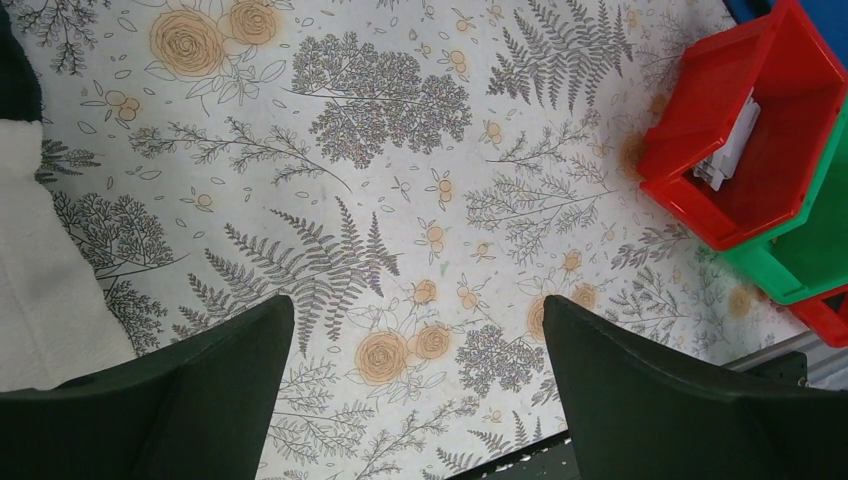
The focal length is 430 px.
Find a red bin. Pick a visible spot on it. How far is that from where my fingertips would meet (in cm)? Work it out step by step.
Where the fingertips would meet: pixel (419, 298), depth ≈ 14.9 cm
Red bin: pixel (772, 177), depth ≈ 38.8 cm
Forward = object depth - fingertip depth = 38.8 - 14.9 = 23.9 cm
Right of the fingertips ≈ 31.8 cm
Down from the fingertips ≈ -8.0 cm
Distance = √(forward² + right² + down²) = √(23.9² + 31.8² + (-8.0)²) = 40.6 cm
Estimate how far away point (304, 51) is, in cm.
27.8
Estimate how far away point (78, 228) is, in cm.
24.0
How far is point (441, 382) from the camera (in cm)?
33.6
